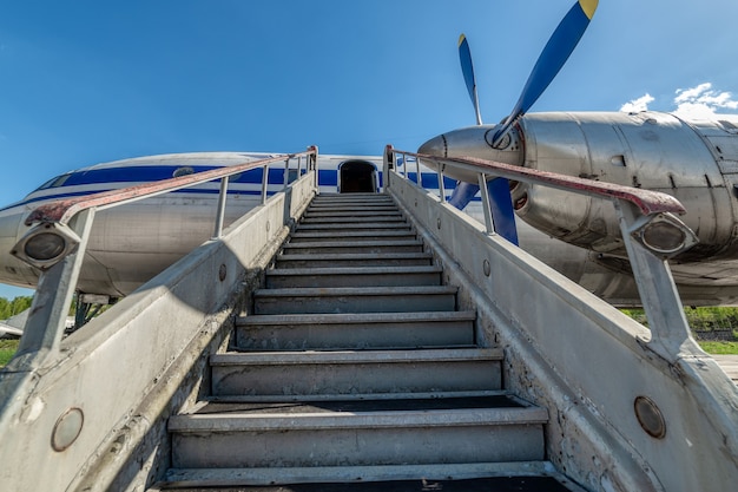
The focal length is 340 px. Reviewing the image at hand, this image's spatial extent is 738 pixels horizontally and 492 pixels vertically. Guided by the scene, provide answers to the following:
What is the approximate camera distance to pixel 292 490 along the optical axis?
129 centimetres

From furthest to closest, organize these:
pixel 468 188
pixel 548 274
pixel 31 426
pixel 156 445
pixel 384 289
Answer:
pixel 468 188
pixel 384 289
pixel 548 274
pixel 156 445
pixel 31 426

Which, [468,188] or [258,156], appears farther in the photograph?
[258,156]

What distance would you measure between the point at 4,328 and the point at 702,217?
22178 mm

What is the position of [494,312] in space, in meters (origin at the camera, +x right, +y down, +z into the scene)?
(0.81, 0.42, 2.19)

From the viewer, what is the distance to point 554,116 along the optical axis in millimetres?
3979

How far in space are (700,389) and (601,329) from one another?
1.28 ft

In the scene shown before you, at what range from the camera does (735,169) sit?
3.53 m

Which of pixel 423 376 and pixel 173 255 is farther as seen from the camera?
pixel 173 255

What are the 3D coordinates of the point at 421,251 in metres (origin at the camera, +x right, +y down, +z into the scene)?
(0.59, 0.07, 3.84)

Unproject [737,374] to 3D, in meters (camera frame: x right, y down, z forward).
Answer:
(5.14, 1.79, 4.75)

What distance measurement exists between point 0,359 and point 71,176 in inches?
746

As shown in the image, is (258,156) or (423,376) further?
(258,156)

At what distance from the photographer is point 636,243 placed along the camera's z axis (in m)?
1.18

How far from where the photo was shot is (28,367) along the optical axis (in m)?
1.05

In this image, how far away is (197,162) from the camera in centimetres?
825

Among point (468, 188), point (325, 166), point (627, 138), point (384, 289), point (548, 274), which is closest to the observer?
point (548, 274)

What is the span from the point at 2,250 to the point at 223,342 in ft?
24.5

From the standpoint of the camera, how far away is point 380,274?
3098 mm

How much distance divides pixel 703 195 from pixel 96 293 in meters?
10.5

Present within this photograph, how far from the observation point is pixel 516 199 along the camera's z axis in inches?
169

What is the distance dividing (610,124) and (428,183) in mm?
5019

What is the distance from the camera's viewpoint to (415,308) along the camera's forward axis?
8.86 feet
